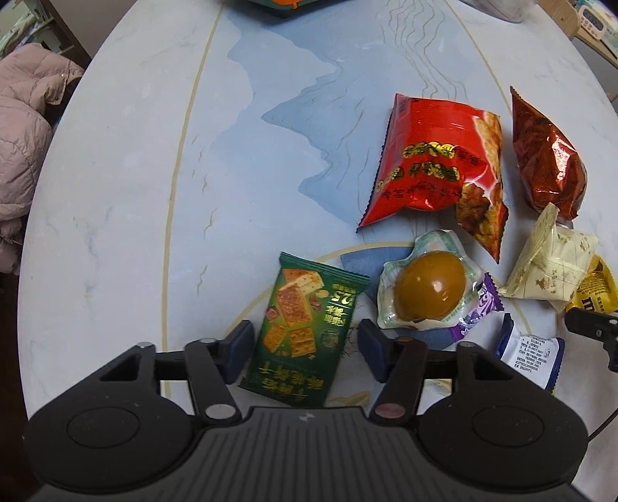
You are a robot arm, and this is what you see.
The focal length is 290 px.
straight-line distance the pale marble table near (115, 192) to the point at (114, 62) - 19.8 centimetres
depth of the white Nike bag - no white Nike bag visible
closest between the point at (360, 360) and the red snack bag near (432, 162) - the red snack bag near (432, 162)
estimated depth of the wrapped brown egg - 14.3 centimetres
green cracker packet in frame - yes
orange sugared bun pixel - not in view
